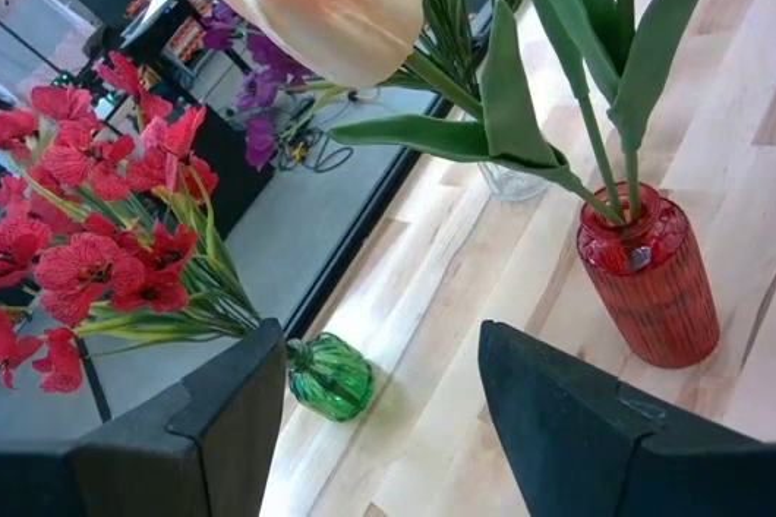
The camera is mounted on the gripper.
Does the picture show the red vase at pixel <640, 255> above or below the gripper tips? above
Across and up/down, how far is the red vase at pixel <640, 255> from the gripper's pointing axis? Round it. right 13 cm, then down 2 cm
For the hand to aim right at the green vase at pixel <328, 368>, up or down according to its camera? down
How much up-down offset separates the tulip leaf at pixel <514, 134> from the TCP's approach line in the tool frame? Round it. up 4 cm
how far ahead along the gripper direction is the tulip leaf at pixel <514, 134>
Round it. 6 cm
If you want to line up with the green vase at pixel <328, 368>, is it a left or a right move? left
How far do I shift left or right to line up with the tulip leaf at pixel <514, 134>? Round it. right 5 cm
